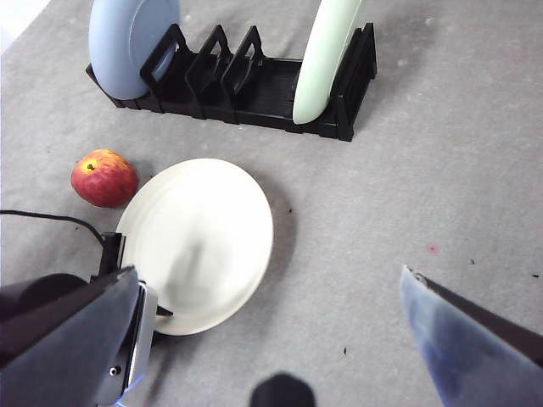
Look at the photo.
please estimate depth for the plate rack at (254, 84)
Report lengths in millimetres. Answer: The plate rack at (254, 84) sits about 556 millimetres away.
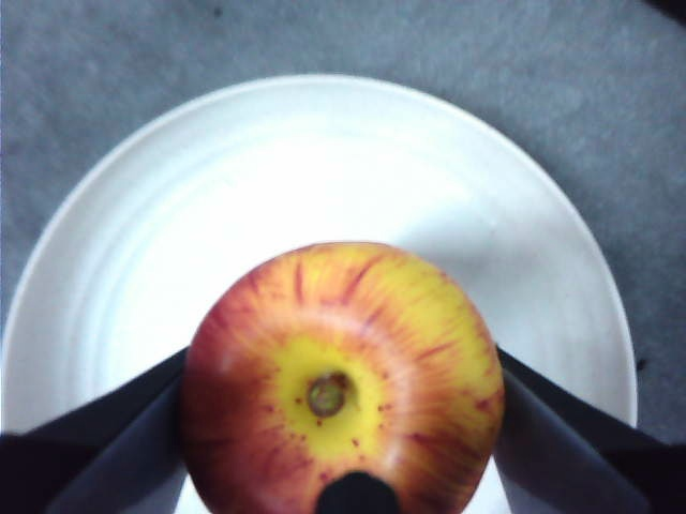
please estimate depth for the plate at (321, 150)
Report lengths in millimetres. Answer: The plate at (321, 150) sits about 182 millimetres away.
